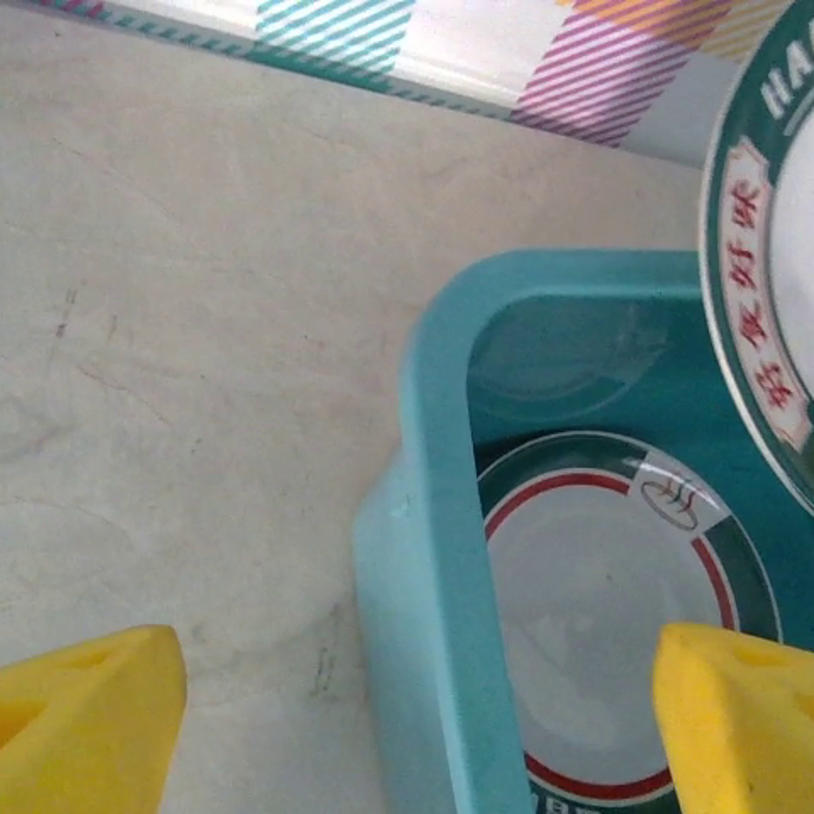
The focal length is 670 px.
would the plate at x=613, y=543 travel farther from the camera or closer to it on its way to the plastic bin at x=541, y=340?
closer
Answer up or down. In the frame, which way is the plate at x=613, y=543 from the plastic bin at x=541, y=340?
down
State whether the fingertips appear to the right or left of the plastic bin at x=541, y=340 in the image.
left
To get the plate at x=613, y=543 to the horizontal middle of the wrist-camera image, which way does it need to be moved sideways?
left
